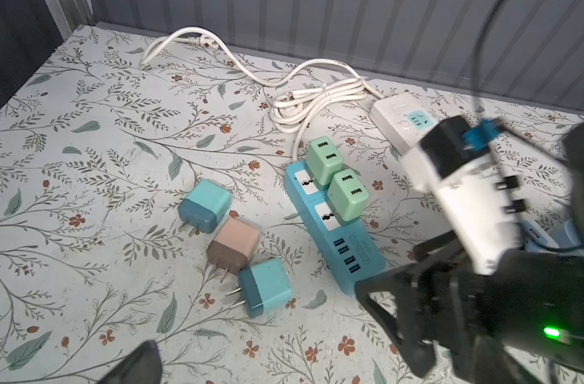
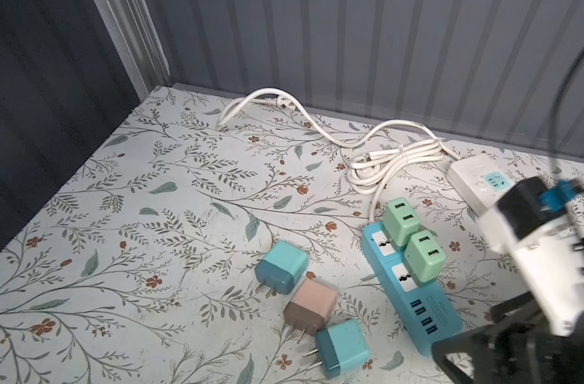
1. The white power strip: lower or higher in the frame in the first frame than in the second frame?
higher
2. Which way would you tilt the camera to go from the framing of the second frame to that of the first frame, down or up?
down
